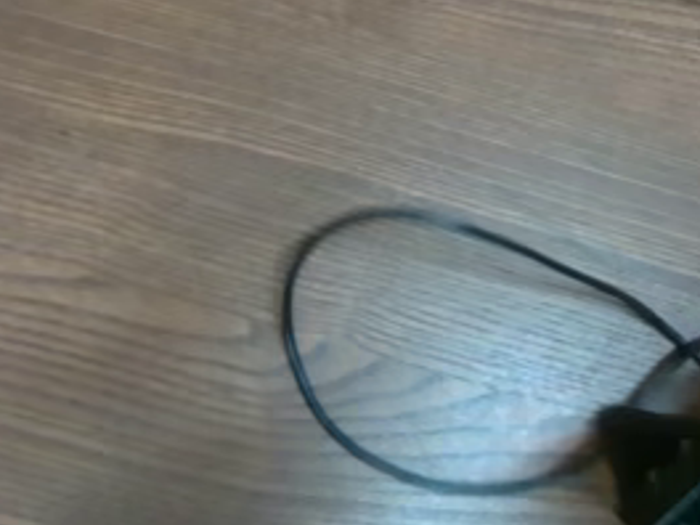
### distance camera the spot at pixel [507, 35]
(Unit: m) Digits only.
0.492

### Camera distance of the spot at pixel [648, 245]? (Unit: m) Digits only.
0.471

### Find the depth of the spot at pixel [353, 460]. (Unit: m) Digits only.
0.440

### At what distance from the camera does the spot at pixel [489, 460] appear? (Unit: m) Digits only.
0.443

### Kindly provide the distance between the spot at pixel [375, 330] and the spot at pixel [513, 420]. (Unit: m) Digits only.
0.087

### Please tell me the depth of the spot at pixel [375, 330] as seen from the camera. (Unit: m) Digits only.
0.454

